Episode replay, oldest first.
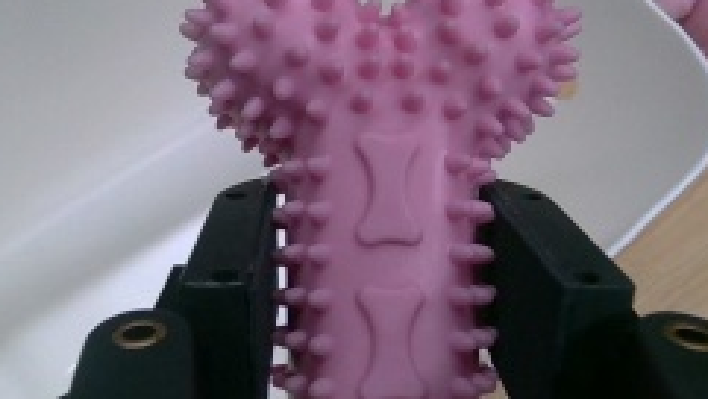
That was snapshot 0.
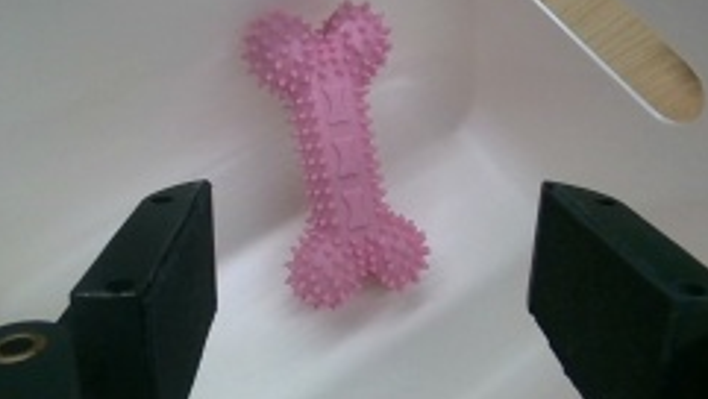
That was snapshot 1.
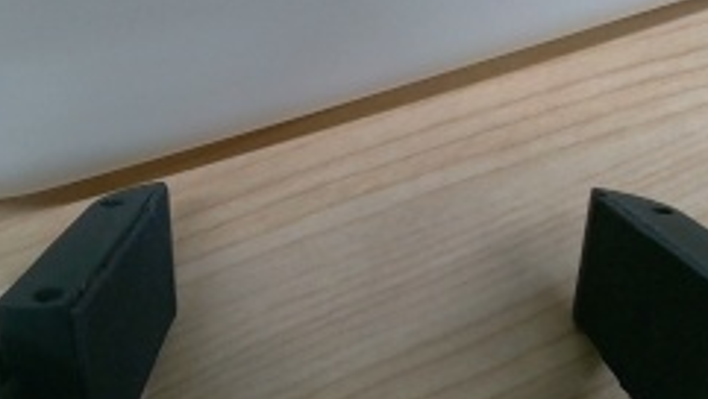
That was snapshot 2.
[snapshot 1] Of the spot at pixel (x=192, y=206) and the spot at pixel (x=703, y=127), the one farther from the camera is the spot at pixel (x=703, y=127).
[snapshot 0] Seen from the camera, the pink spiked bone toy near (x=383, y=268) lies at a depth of 7.7 cm.
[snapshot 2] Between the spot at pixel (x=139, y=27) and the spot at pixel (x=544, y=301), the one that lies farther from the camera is the spot at pixel (x=544, y=301).
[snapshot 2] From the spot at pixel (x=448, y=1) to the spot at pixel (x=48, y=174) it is 7.0 cm.
